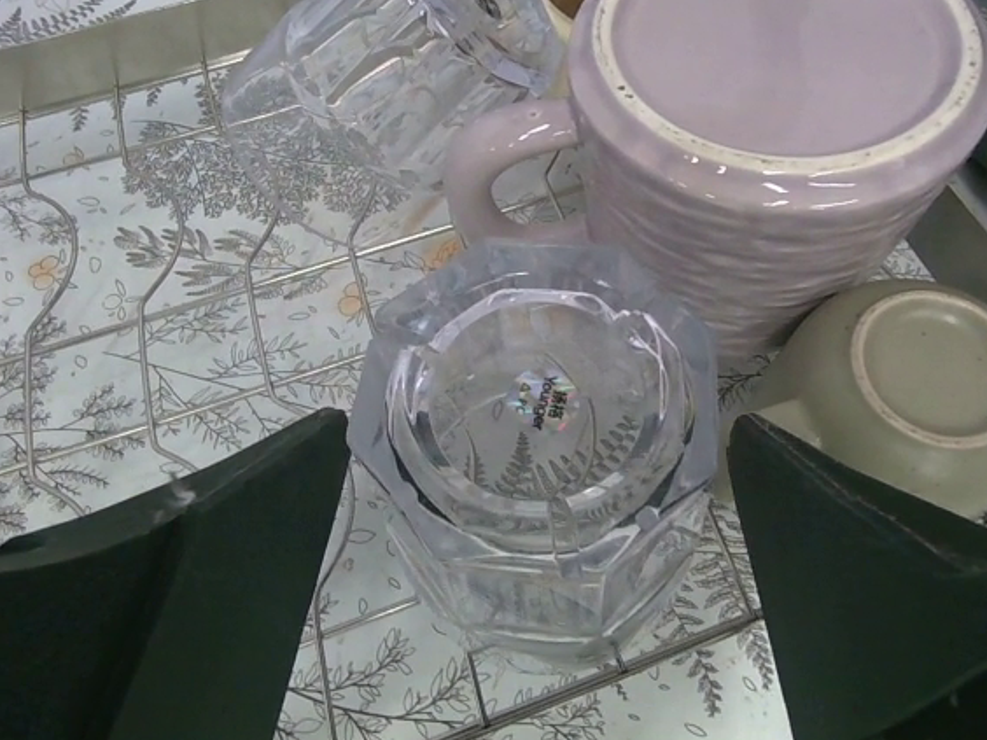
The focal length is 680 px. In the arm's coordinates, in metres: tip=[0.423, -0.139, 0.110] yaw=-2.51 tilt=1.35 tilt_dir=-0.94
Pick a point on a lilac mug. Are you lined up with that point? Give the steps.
Lilac mug: at (786, 81)
Spot straight below the gripper: (531, 433)
Offset right in the picture ≈ 0.058 m
Offset up in the picture ≈ 0.072 m
Picture right, in the arm's axes = (cos(yaw), sin(yaw)) = (cos(-2.51), sin(-2.51)) = (-0.807, -0.590)
Picture up, in the arm's axes = (-sin(yaw), cos(yaw)) = (0.590, -0.807)
Move = offset right × picture right + offset up × picture up = 0.058 × (-0.807, -0.590) + 0.072 × (0.590, -0.807) = (-0.004, -0.092) m
Goal = tip + move = (0.423, -0.139) + (-0.004, -0.092) = (0.419, -0.231) m
Length of the move = √((-0.004)² + (-0.092)²) = 0.092 m
Lined up (within 0.02 m)? 0.092 ≥ 0.02, so no
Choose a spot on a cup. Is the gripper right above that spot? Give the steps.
Cup: at (903, 378)
Spot straight below the gripper: (531, 433)
Offset right in the picture ≈ 0.083 m
Offset up in the picture ≈ 0.012 m
Picture right, in the arm's axes = (cos(yaw), sin(yaw)) = (cos(-2.51), sin(-2.51)) = (-0.807, -0.590)
Picture up, in the arm's axes = (-sin(yaw), cos(yaw)) = (0.590, -0.807)
Move = offset right × picture right + offset up × picture up = 0.083 × (-0.807, -0.590) + 0.012 × (0.590, -0.807) = (-0.060, -0.059) m
Goal = tip + move = (0.423, -0.139) + (-0.060, -0.059) = (0.363, -0.198) m
Length of the move = √((-0.060)² + (-0.059)²) = 0.084 m
Lined up (within 0.02 m)? 0.084 ≥ 0.02, so no
